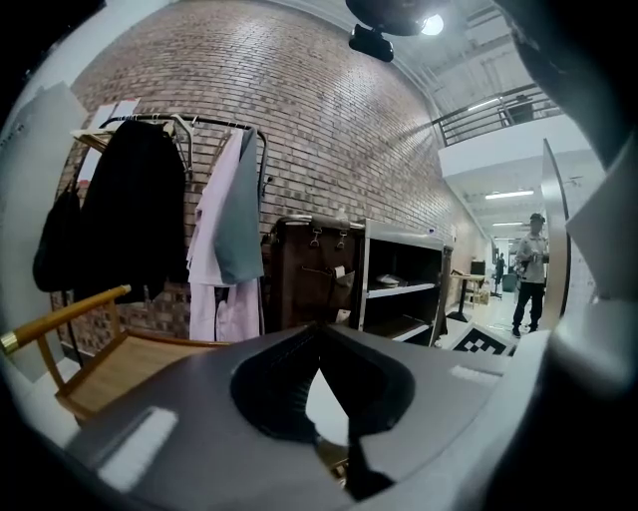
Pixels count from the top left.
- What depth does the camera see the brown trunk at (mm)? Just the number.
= 483
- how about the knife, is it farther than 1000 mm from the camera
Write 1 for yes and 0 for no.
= no knife in this image
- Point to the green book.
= not found
